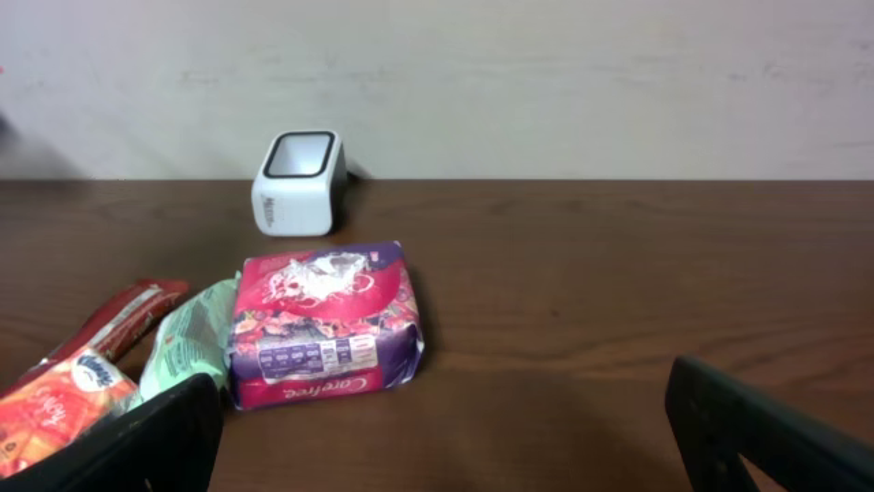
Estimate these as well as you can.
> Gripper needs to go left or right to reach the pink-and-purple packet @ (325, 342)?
Left
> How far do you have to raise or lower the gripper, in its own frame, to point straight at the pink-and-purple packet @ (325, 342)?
Down: 101 millimetres
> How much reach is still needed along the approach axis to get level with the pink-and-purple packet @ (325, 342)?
Approx. 156 millimetres
